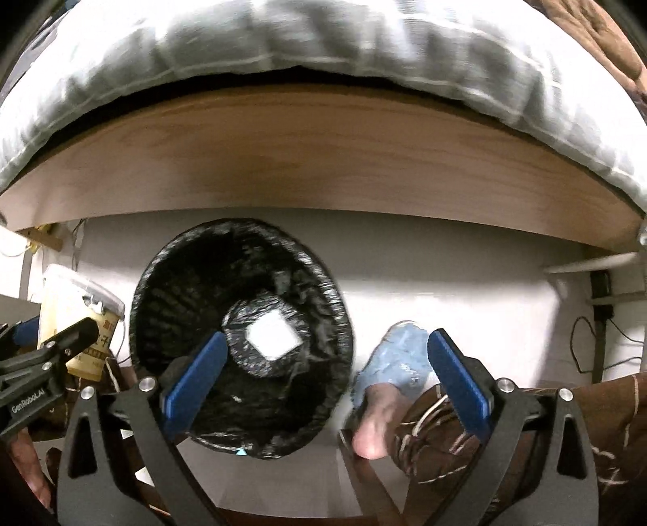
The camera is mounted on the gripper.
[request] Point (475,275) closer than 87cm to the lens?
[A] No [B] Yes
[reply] [B] Yes
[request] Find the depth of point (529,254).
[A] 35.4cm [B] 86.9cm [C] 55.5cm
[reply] [C] 55.5cm
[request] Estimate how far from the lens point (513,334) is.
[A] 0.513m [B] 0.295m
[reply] [A] 0.513m
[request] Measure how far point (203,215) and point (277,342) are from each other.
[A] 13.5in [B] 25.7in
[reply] [A] 13.5in
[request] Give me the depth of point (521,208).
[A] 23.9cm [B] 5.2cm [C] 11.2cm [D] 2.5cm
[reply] [A] 23.9cm
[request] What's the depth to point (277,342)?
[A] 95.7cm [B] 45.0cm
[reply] [B] 45.0cm
